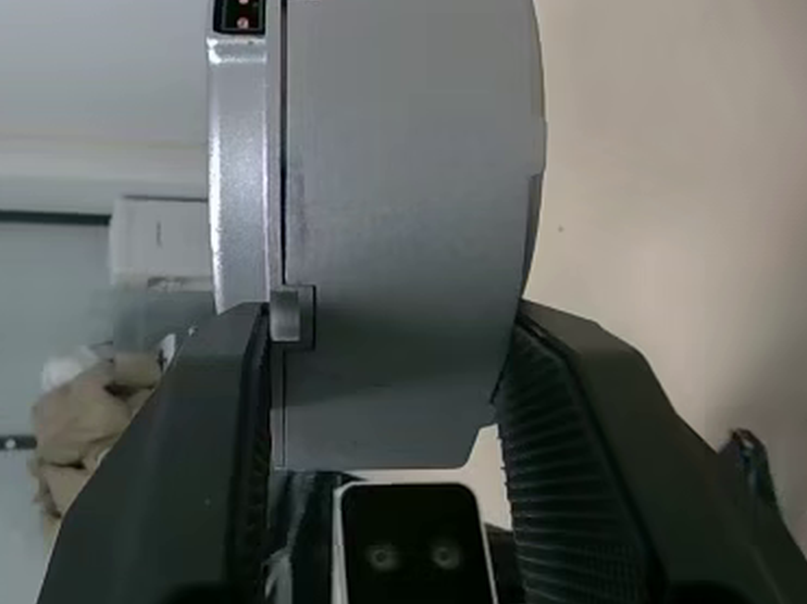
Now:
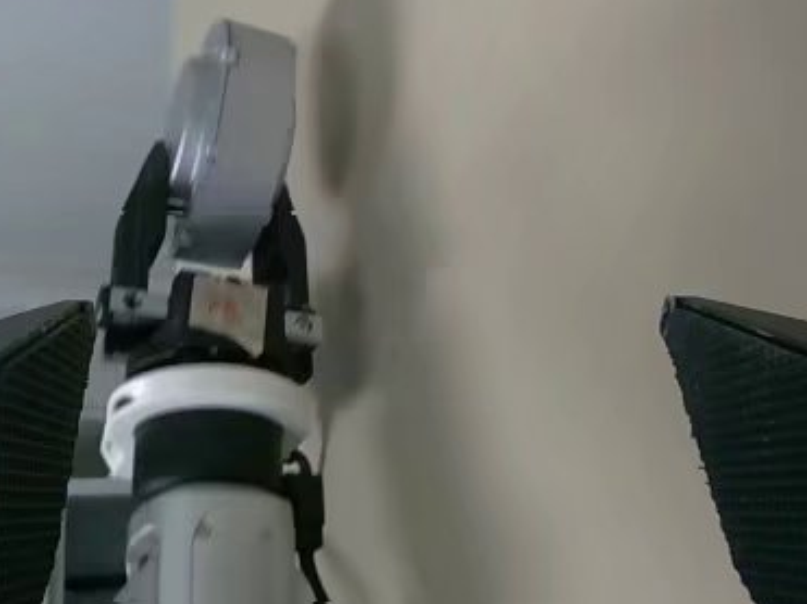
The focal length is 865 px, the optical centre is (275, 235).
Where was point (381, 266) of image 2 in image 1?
hidden
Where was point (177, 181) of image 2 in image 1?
moved
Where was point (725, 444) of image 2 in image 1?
on the gripper
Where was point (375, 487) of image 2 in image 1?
hidden
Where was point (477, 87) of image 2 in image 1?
out of view
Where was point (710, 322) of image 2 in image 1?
on the gripper
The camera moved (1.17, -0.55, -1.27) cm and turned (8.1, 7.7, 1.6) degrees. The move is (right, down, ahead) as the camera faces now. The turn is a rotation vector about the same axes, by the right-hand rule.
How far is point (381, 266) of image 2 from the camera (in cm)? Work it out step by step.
In image 1: hidden, so can't triangulate
Depth ≈ 30.5 cm
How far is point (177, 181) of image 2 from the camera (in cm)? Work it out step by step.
In image 1: it moved, so can't triangulate
Depth ≈ 28.5 cm
